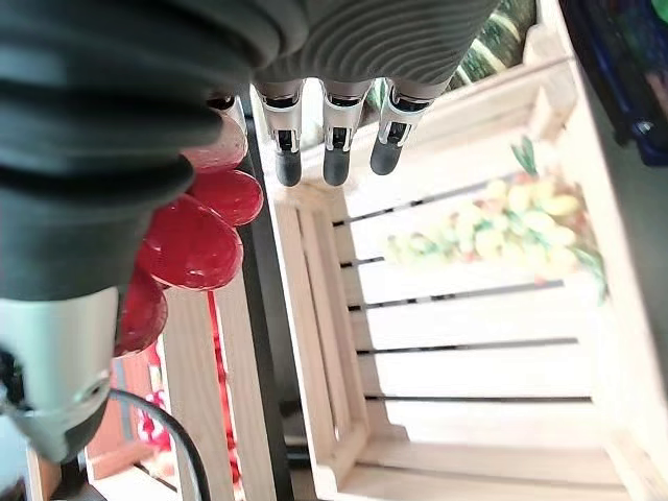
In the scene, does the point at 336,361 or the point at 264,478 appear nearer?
the point at 264,478

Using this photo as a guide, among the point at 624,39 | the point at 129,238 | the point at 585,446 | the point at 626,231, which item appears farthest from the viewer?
the point at 585,446

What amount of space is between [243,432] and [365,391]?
0.216 metres

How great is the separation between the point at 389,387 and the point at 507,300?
0.221 metres

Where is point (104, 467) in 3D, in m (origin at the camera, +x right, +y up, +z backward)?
(-0.375, -0.349, -0.595)

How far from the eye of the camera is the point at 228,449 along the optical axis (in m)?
0.408

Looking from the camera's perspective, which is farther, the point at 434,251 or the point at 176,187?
the point at 434,251

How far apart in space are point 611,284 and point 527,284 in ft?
0.352

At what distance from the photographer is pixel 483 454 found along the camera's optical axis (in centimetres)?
44.9

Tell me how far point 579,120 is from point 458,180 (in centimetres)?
16.3

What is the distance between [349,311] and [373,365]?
9.6cm

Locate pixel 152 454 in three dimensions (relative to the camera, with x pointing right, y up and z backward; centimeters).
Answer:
(-31.5, -35.5, -64.6)

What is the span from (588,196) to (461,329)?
224 mm

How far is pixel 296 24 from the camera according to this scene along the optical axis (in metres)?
0.063

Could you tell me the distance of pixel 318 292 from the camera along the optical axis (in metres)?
0.535

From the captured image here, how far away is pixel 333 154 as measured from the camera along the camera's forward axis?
17.2 cm

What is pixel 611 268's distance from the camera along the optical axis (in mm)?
329

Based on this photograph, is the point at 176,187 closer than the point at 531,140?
Yes

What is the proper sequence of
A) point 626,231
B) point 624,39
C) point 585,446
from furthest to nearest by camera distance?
point 585,446 → point 624,39 → point 626,231

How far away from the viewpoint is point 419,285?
504 mm

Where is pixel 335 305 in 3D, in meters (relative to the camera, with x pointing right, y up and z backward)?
(0.031, -0.060, -0.558)

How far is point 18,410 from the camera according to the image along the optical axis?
0.226 ft

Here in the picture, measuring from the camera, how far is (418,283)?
0.505 metres
